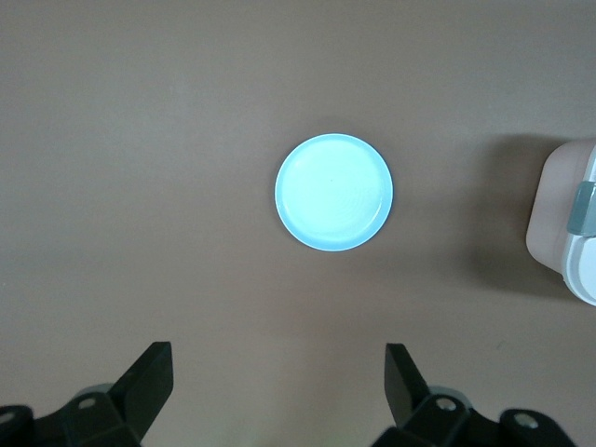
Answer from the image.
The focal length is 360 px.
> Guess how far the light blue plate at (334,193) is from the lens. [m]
Roughly 0.587 m
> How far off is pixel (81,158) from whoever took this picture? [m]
Roughly 0.600 m
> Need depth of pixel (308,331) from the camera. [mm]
Roughly 635 mm
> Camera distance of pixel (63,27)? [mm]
Roughly 566 mm
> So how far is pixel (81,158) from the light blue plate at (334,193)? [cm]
Roughly 42.7 cm
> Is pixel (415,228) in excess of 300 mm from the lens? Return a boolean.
True
